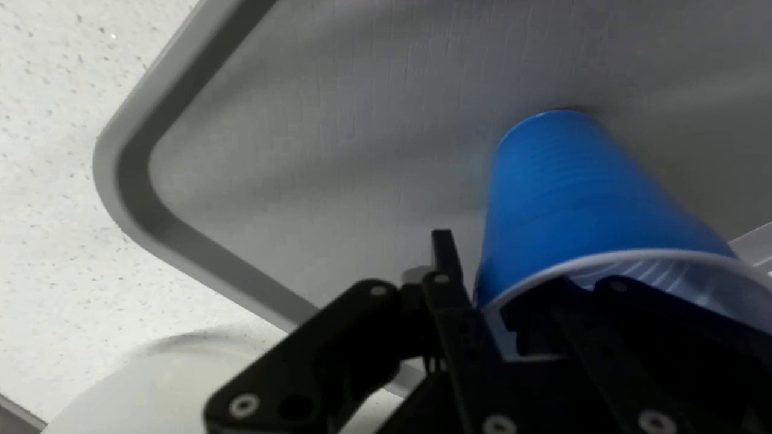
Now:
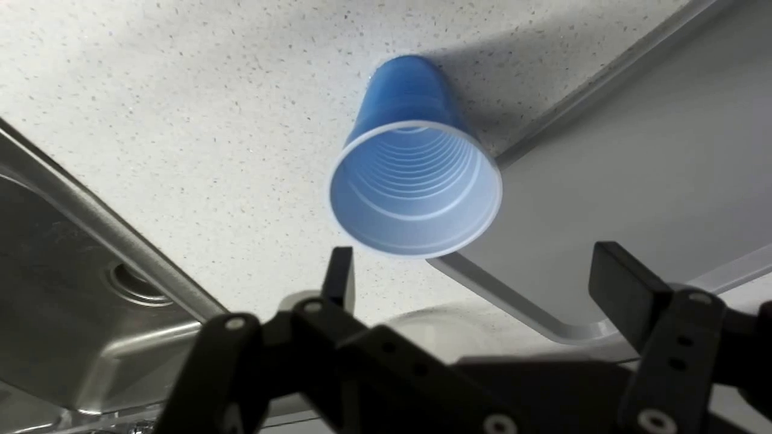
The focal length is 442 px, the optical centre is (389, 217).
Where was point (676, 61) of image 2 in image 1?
out of view
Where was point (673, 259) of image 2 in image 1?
hidden
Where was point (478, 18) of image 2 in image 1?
out of view
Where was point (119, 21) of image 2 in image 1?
out of view
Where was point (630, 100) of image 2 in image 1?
out of view
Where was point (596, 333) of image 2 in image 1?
hidden
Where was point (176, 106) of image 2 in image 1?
out of view
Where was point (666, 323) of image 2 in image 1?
on the gripper
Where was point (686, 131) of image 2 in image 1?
out of view
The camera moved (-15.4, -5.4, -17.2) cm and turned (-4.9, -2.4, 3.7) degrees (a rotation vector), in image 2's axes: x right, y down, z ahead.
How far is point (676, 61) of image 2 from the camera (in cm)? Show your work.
Same point in image 1: out of view, so can't triangulate
Depth by eye: about 29.6 cm
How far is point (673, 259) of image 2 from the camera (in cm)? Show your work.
Same point in image 1: hidden, so can't triangulate
Depth by eye: about 43.1 cm
